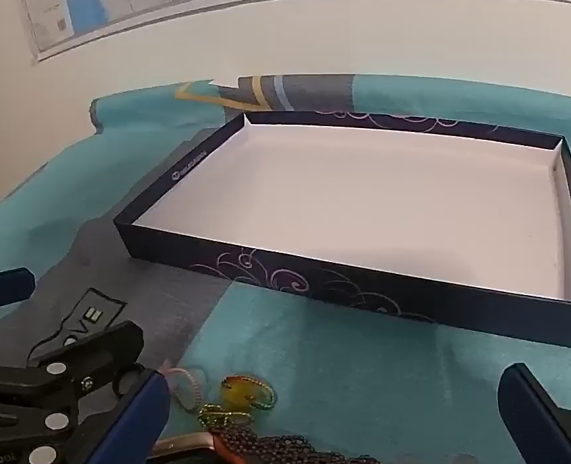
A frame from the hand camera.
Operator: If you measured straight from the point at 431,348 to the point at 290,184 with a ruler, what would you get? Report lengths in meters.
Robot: 0.180 m
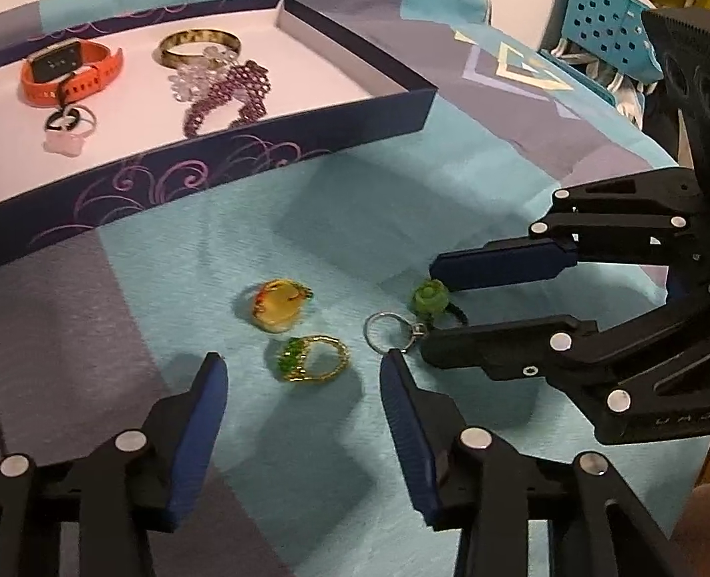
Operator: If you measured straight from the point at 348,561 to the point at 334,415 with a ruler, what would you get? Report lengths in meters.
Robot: 0.049 m
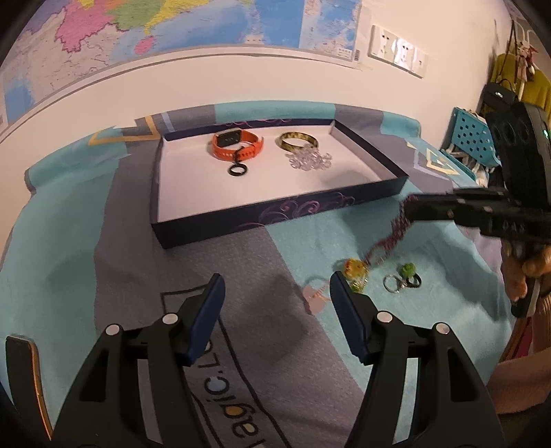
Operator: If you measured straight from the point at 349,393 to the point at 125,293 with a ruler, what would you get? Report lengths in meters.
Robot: 0.178 m
